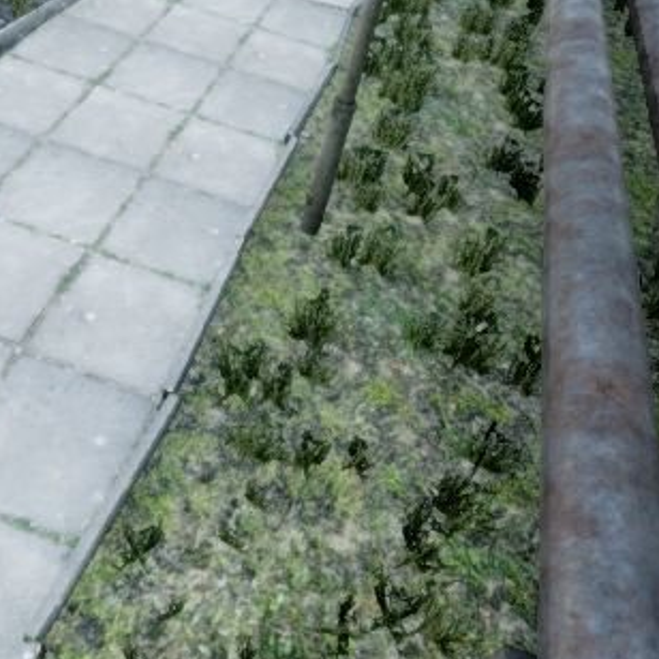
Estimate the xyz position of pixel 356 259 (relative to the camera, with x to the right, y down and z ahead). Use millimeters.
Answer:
(203, -599, 5575)

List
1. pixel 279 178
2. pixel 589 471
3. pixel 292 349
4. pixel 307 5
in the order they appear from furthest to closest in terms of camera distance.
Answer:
pixel 307 5 > pixel 279 178 > pixel 292 349 > pixel 589 471

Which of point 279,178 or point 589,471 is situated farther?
point 279,178

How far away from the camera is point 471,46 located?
793 cm

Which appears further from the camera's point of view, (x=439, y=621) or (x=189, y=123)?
(x=189, y=123)

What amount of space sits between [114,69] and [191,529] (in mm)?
4713

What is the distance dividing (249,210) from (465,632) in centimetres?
334

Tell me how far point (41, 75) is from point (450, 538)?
215 inches

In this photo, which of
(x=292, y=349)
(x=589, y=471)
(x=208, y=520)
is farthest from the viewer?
(x=292, y=349)

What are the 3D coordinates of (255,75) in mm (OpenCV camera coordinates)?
(-806, -2759, 7028)

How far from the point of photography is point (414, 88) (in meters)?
7.43

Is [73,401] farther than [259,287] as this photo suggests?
No

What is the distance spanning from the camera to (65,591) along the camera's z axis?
3663 millimetres

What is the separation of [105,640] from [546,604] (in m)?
2.16

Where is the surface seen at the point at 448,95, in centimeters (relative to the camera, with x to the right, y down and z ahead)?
(135, -271, 761)

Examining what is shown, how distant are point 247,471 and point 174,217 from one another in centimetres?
226

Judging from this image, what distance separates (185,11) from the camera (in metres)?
7.52

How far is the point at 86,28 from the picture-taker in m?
6.89

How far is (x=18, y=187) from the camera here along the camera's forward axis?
534cm

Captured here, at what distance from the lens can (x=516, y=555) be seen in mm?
4530

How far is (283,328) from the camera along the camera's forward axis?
513 cm

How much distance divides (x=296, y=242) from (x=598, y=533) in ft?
10.6

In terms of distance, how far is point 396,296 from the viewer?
5.58 m
